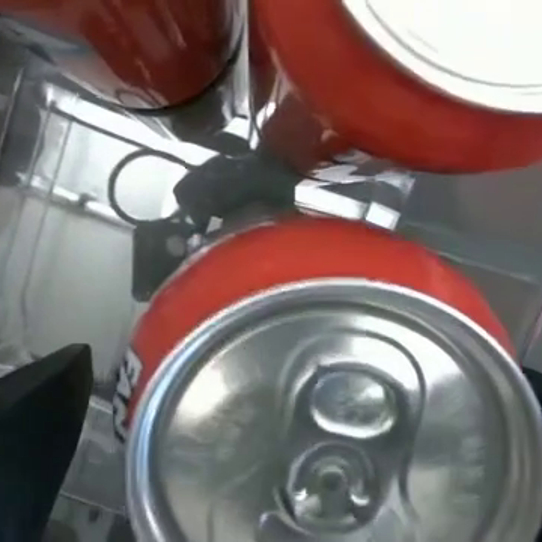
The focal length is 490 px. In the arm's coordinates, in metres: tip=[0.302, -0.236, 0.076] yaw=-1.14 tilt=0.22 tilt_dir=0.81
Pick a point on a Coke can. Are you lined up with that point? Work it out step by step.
Coke can: at (453, 88)
Spot straight below the gripper: (271, 357)
Error right in the picture ≈ 0.018 m
Error up in the picture ≈ 0.047 m
Picture right, in the arm's axes = (cos(yaw), sin(yaw)) = (cos(-1.14), sin(-1.14)) = (0.418, -0.909)
Picture up, in the arm's axes = (-sin(yaw), cos(yaw)) = (0.909, 0.418)
Move = error right × picture right + error up × picture up = 0.018 × (0.418, -0.909) + 0.047 × (0.909, 0.418) = (0.050, 0.003) m
Target = tip + move = (0.302, -0.236) + (0.050, 0.003) = (0.352, -0.233) m
Distance to move = √(0.050² + 0.003²) = 0.050 m
Lined up (within 0.02 m)? 0.050 ≥ 0.02, so no
